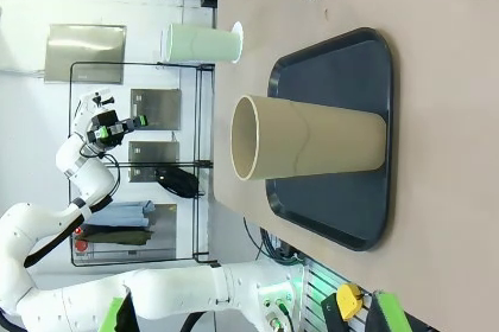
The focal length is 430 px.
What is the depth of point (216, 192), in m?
1.127
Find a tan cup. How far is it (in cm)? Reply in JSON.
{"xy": [283, 138], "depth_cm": 39.7}
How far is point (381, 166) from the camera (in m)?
0.466
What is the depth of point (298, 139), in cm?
40.5
